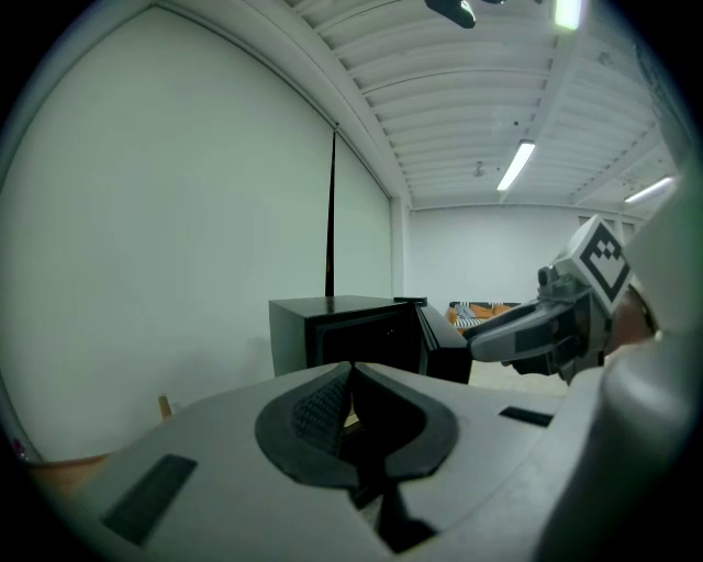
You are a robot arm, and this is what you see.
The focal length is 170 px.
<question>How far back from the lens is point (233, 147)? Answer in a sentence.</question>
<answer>The depth of point (233, 147) is 0.56 m.</answer>
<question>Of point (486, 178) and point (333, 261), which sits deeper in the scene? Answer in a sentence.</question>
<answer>Between point (486, 178) and point (333, 261), the greater distance from the camera belongs to point (486, 178).</answer>
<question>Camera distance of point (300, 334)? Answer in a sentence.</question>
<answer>The depth of point (300, 334) is 0.31 m.</answer>
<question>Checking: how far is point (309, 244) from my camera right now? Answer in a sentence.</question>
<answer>The range from the camera to point (309, 244) is 1.10 m.</answer>
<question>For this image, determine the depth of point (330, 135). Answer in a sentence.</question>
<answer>From the lens, point (330, 135) is about 1.24 m away.</answer>
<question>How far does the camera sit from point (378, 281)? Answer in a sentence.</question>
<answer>The distance between the lens and point (378, 281) is 2.24 m.</answer>
